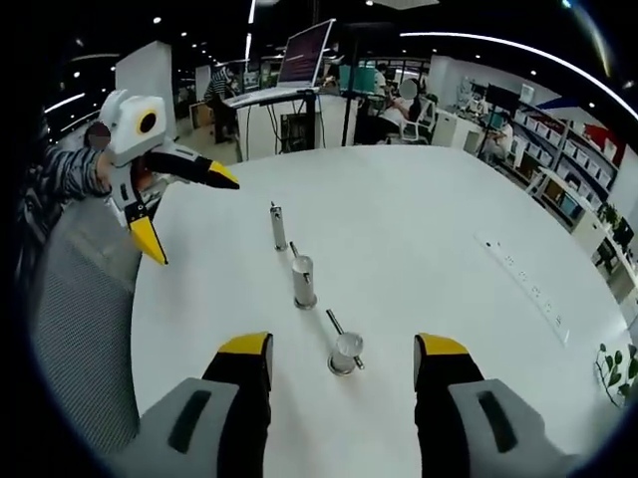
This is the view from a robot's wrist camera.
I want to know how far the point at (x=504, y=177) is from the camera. approx. 64.3 centimeters
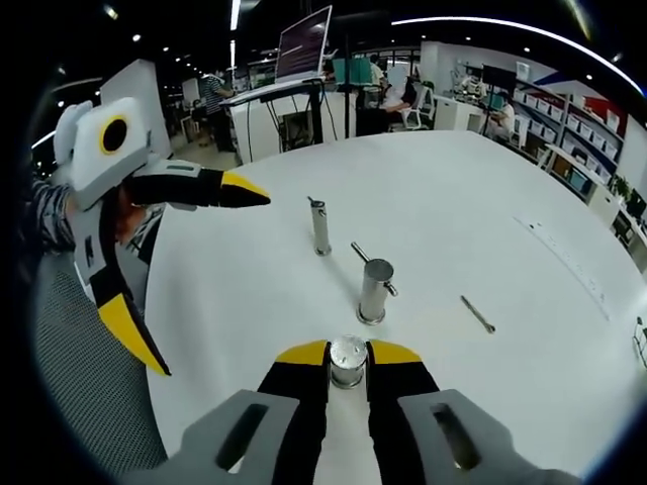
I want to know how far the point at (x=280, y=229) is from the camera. approx. 26.6 centimeters
